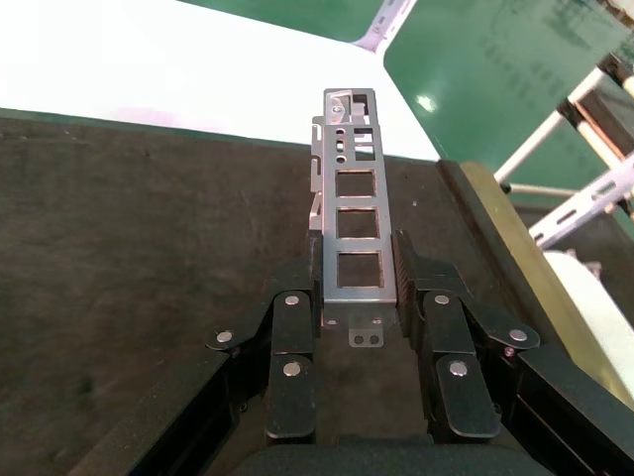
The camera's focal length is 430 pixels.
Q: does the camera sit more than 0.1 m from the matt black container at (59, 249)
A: Yes
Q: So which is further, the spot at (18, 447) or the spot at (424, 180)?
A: The spot at (424, 180)
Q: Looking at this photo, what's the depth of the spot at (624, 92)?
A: 0.865 m
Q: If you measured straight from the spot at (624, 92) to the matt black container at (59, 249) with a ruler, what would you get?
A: 1.049 m
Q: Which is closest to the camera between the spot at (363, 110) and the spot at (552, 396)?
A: The spot at (552, 396)
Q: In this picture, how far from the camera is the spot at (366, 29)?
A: 0.737 m
